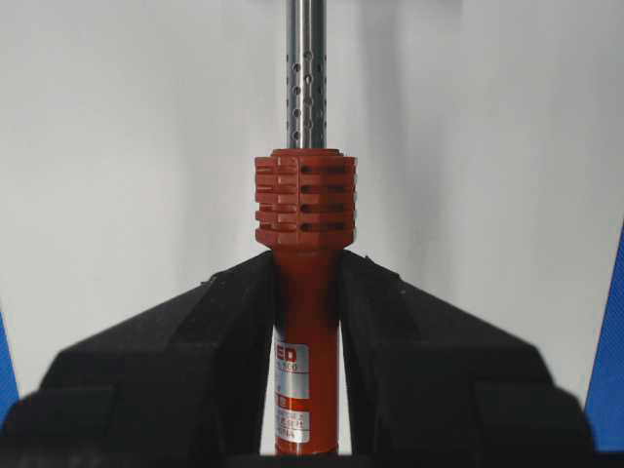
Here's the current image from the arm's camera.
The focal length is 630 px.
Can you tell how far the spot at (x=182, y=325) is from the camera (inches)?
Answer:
about 3.7 in
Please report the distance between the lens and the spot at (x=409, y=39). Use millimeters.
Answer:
about 202 mm
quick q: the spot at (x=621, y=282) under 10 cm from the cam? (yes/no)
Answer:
no
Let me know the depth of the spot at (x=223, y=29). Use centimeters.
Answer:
about 19.2 cm
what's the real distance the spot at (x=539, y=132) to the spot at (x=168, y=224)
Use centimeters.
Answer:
about 13.2 cm
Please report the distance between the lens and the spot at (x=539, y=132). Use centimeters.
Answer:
about 22.1 cm
